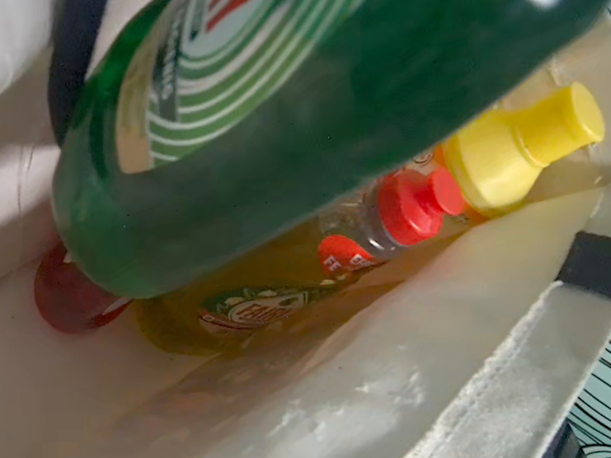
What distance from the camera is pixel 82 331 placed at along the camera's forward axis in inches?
12.20

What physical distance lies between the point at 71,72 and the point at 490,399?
0.16 m

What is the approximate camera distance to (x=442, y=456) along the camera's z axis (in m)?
0.17

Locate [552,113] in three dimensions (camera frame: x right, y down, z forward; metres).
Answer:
(0.102, -0.046, 0.290)

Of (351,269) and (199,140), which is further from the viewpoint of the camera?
(351,269)

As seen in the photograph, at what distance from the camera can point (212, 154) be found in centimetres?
12.0

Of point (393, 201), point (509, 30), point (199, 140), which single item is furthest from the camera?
point (393, 201)

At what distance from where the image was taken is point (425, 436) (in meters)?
0.17

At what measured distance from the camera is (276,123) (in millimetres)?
112

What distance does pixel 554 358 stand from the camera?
0.22 metres

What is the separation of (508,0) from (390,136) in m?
0.03

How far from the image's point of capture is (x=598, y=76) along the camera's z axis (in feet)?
1.02

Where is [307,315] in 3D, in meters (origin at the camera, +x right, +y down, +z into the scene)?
(-0.001, 0.045, 0.308)

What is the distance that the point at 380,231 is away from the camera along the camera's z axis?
0.872ft

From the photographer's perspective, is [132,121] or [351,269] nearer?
[132,121]

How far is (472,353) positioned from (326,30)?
0.449ft

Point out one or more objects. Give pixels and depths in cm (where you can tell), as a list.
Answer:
- yellow-green bottle (246, 303)
- dark green dish soap bottle (316, 63): 10.6 cm

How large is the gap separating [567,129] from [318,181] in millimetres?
201
